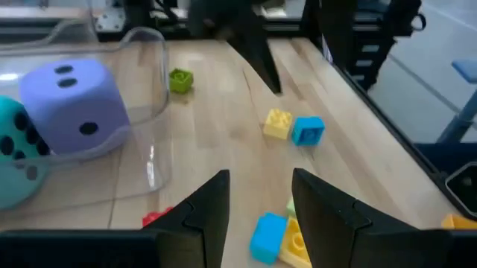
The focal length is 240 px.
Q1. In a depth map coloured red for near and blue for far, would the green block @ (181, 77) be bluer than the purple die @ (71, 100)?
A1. Yes

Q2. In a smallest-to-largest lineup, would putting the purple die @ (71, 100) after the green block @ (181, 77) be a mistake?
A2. No

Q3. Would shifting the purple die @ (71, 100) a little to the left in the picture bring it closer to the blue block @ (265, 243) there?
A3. No

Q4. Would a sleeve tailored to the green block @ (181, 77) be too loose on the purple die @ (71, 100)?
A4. No

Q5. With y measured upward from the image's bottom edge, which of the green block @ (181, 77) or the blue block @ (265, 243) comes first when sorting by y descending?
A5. The green block

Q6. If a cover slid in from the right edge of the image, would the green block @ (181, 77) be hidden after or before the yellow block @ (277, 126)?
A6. After

